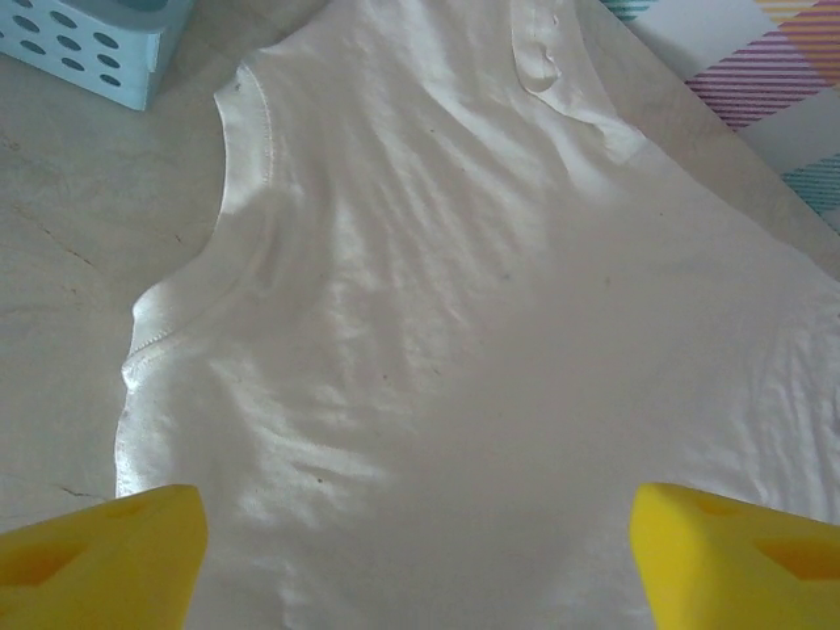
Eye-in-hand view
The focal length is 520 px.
L/R of the white cloth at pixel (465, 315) w.r.t. gripper:
right
depth at the white cloth (mm):
330
